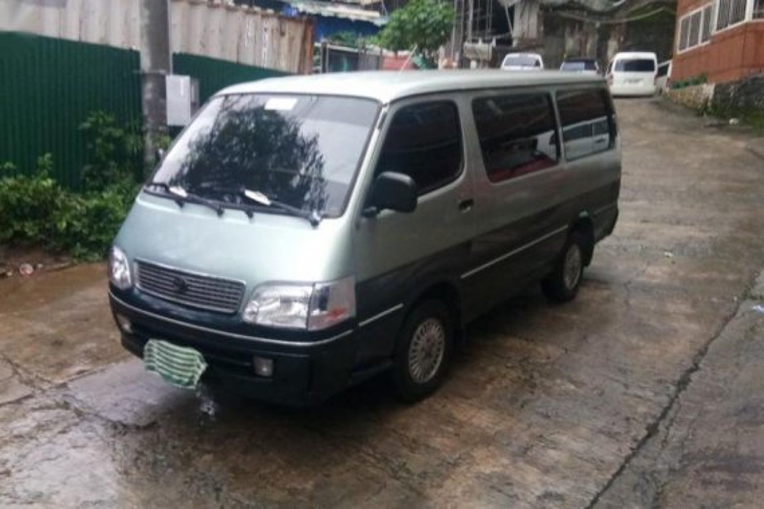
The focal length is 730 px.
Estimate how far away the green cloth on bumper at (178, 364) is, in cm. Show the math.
Opposite edges: (143, 353), (206, 369)
Real span ≈ 33.5 cm
Span in pixels = √((206 - 143)² + (369 - 353)²) = 65 px
Distance = focal length · real span / span in pixels = 730 · 33.5 / 65 = 376.2 cm
